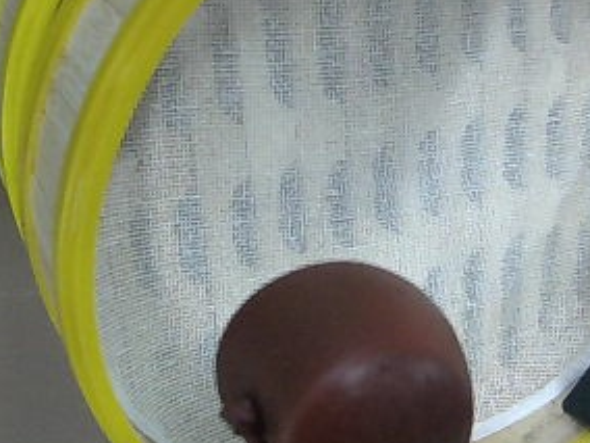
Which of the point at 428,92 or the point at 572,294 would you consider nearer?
the point at 428,92

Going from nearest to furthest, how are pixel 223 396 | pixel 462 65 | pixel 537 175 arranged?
pixel 223 396
pixel 462 65
pixel 537 175

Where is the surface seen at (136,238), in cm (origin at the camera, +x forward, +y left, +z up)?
(26.1, 4.3, -0.4)

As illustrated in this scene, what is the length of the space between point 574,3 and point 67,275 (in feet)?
0.55

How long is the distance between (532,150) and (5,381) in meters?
0.22

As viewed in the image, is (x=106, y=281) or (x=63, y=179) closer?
(x=63, y=179)

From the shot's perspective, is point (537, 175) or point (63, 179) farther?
point (537, 175)

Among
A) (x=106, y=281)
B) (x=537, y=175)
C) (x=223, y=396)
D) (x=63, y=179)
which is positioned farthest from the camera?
(x=537, y=175)

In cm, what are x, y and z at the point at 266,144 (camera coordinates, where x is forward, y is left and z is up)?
(27.1, 0.8, 2.2)

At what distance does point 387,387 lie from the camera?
141mm

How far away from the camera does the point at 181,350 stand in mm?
278

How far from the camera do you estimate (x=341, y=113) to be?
0.28 metres

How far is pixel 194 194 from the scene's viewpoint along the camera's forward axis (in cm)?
26.6

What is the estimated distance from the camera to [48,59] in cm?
24.5

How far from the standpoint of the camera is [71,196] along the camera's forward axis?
22.0 centimetres

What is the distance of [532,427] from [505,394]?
0.01 m

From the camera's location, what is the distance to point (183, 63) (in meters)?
0.25

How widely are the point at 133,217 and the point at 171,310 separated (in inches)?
1.24

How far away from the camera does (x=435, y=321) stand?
0.15 meters

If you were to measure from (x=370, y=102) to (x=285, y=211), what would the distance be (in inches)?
1.59

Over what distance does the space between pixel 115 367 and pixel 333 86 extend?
9.9 centimetres

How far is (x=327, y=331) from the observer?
0.15 m

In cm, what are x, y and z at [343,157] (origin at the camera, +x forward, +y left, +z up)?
(28.4, -1.4, 1.9)
